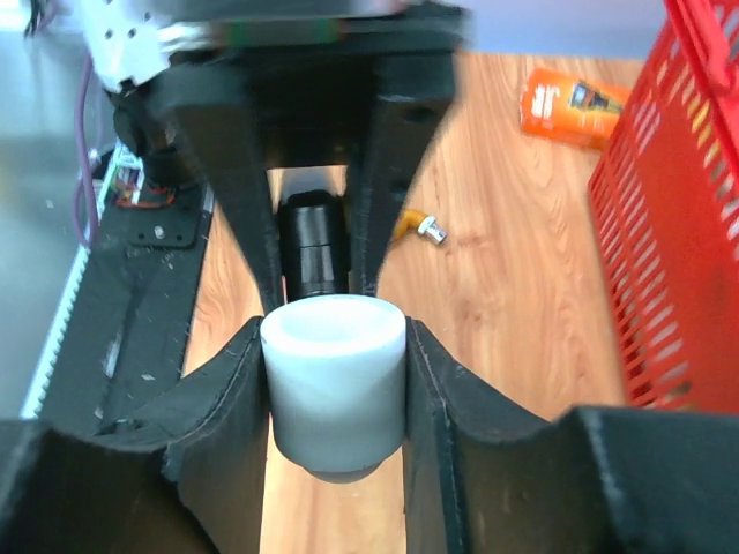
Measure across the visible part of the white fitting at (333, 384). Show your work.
True size ≈ 4.6 cm
Edge pixels: (333, 294), (333, 481)
Size in the image = 481 − 294 = 187 px
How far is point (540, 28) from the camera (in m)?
0.704
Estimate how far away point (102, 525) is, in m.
0.047
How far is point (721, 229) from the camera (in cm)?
32.4
